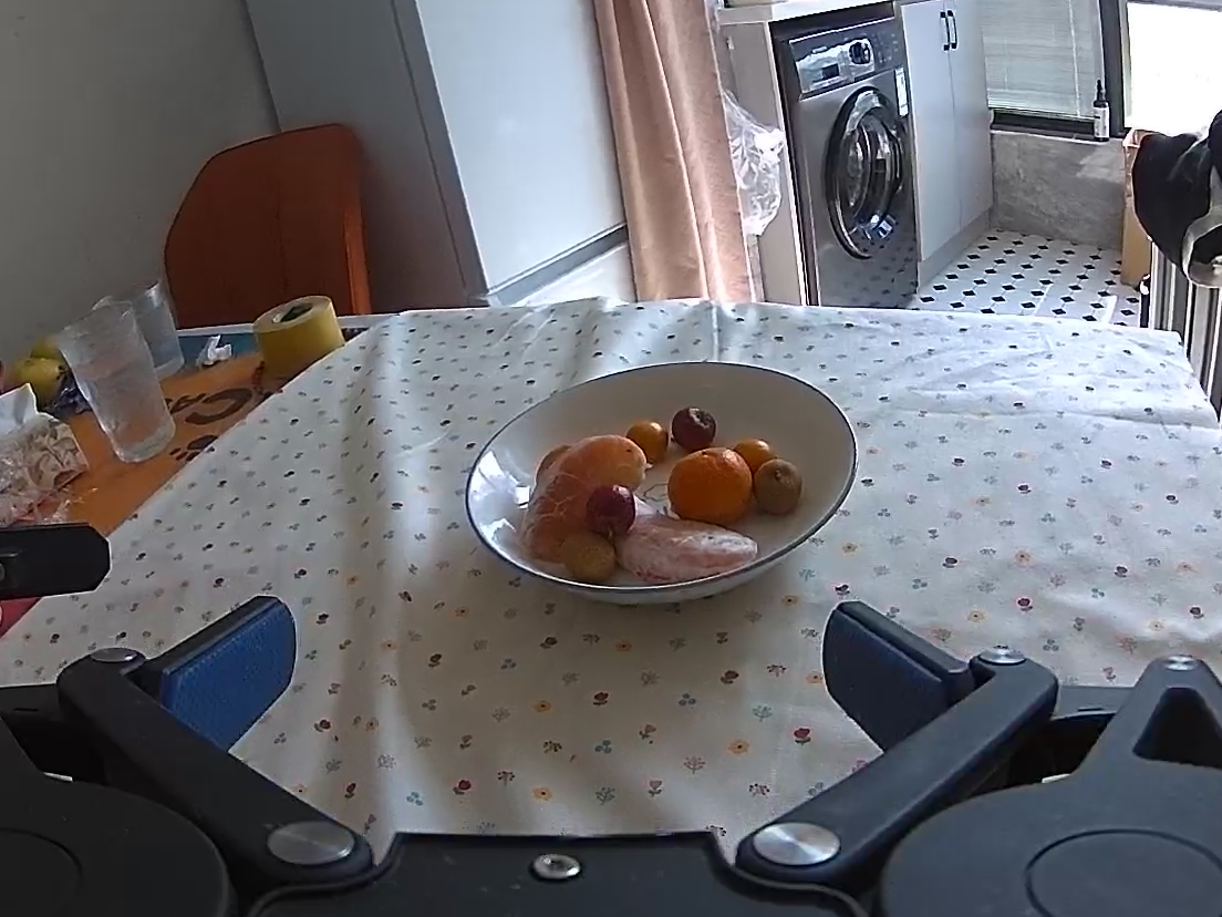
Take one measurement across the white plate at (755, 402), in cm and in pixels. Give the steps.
Actual span ≈ 19.9 cm
Edge pixels: (466, 503), (855, 464)
Span in the image = √((855 - 466)² + (503 - 464)²) = 391 px
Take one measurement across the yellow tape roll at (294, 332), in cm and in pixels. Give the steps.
Actual span ≈ 7.7 cm
Edge pixels: (260, 350), (338, 323)
Span in the image = √((338 - 260)² + (350 - 323)²) = 83 px
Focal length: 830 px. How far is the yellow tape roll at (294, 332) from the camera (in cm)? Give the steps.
Depth = focal length × actual span / span in the image = 830 × 7.7 / 83 = 77.0 cm
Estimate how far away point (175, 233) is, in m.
1.40
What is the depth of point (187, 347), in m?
0.89
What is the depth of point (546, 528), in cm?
40.7
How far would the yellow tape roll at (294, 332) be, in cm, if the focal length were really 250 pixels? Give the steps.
Depth = focal length × actual span / span in the image = 250 × 7.7 / 83 = 23.2 cm
